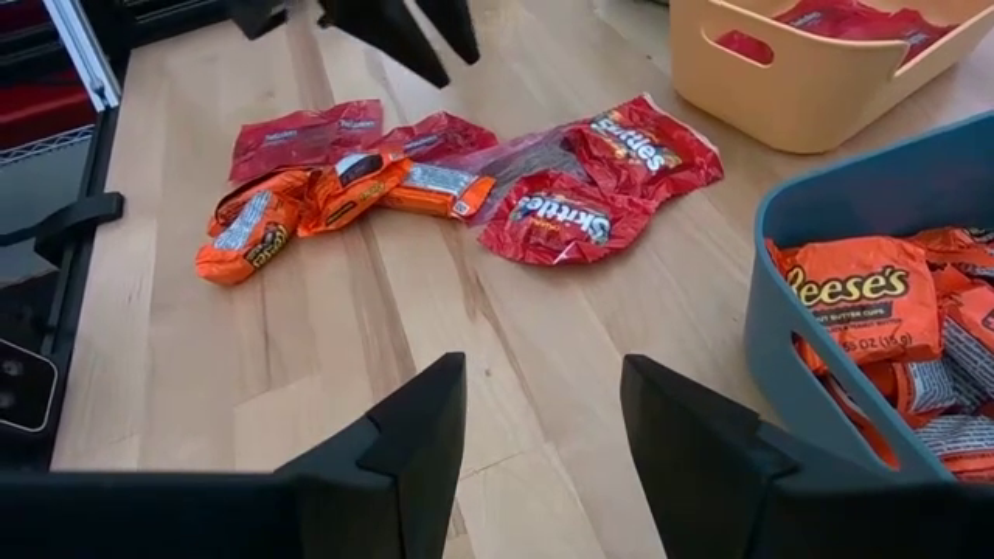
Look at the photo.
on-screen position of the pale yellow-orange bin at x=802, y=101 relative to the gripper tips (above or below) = above
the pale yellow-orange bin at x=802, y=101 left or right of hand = right
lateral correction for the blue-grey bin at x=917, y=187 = right
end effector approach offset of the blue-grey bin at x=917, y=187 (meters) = 0.115
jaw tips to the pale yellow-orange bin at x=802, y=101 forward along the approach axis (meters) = 0.187
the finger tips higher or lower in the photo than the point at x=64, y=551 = higher
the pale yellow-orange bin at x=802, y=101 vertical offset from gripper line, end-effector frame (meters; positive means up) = 0.052
